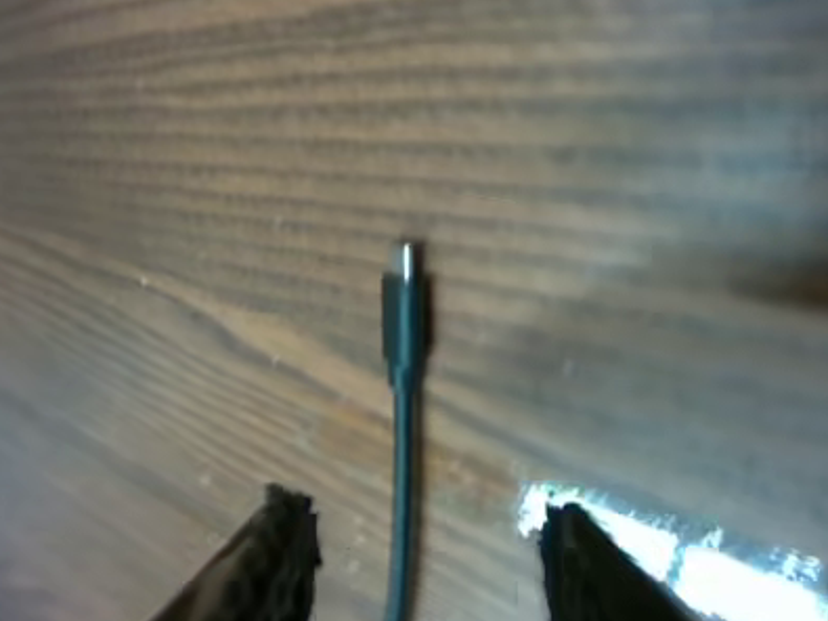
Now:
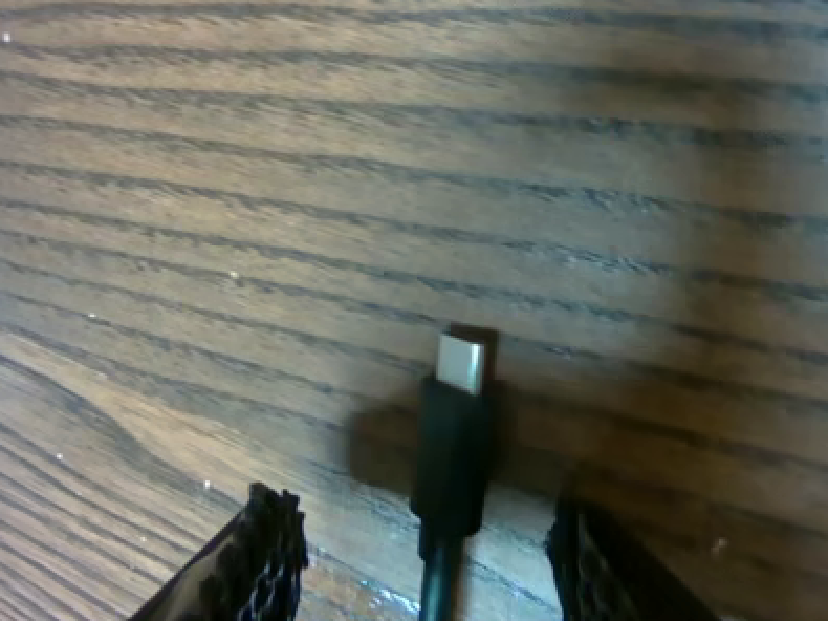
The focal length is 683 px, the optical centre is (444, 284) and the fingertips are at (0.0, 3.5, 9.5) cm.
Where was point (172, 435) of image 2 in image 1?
[253, 329]
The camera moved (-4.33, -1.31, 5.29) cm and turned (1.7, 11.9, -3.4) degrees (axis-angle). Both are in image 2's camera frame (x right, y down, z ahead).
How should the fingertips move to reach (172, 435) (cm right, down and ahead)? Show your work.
In image 1: (253, 329)
Lens distortion: small
Corrected for the turn = (253, 329) rotated by (-1.7, -11.9, 3.4) degrees = (84, 337)
Parallax in y = 337 - 435 = -98 px
Pixels from centre = 337 - 284 = 53 px
Depth = (focal length · move down - pixels from centre · move ahead) / parallax = (683 · (-1.31) - 53 · 5.29) / (-98) = (-894.73 - 280.37) / (-98) = -1175.1 / (-98) = 12.0 cm
Right of the camera = (x - centre x) · depth / focal length = (172 - 444) · 12.0 / 683 = -4.8 cm
Down from the camera = (y - centre y) · depth / focal length = (435 - 284) · 12.0 / 683 = 2.7 cm
From the fingertips = (right, down, depth) - fingertips = (-4.8, 2.7, 12.0) - (0.0, 3.5, 9.5) = (-4.8, -0.8, 2.5) cm
Is that point where the fingertips would close? no
